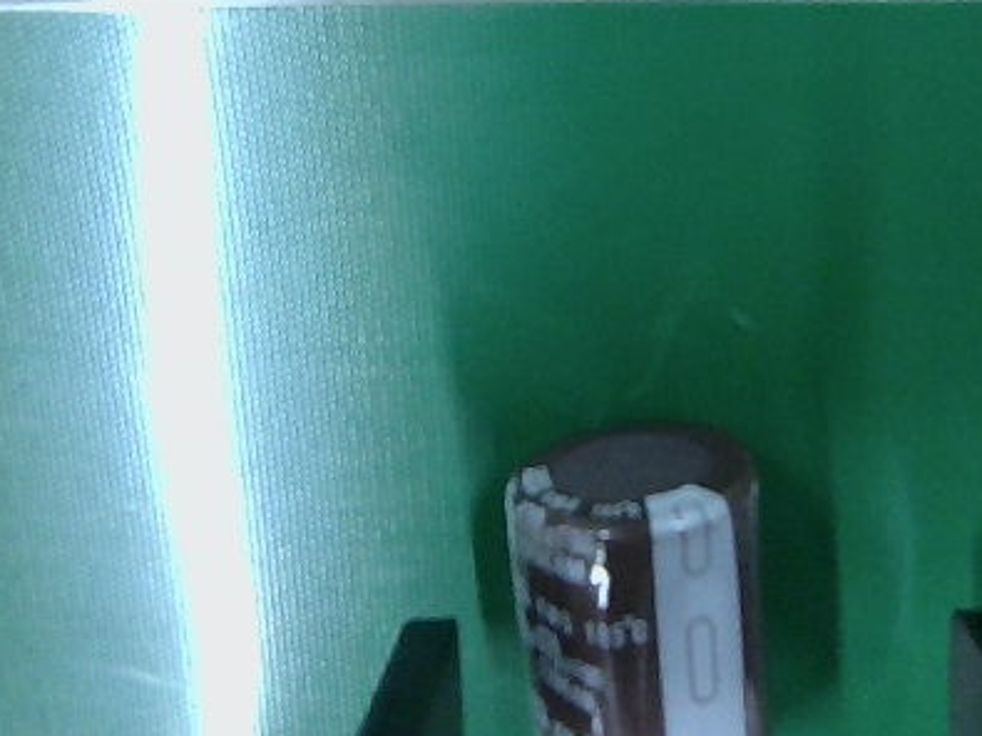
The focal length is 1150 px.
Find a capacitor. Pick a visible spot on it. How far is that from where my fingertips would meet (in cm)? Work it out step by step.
Where the fingertips would meet: pixel (701, 665), depth ≈ 16.0 cm
Capacitor: pixel (635, 525), depth ≈ 13.0 cm
Ahead = object depth − fingertip depth = 13.0 − 16.0 = -3.0 cm
Right of the fingertips ≈ -1.0 cm
Down from the fingertips ≈ -2.7 cm
Straight-line distance = √(ahead² + right² + down²) = √((-3.0)² + (-1.0)² + (-2.7)²) = 4.2 cm
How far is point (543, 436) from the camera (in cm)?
15.5
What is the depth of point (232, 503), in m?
0.159
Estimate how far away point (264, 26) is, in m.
0.141
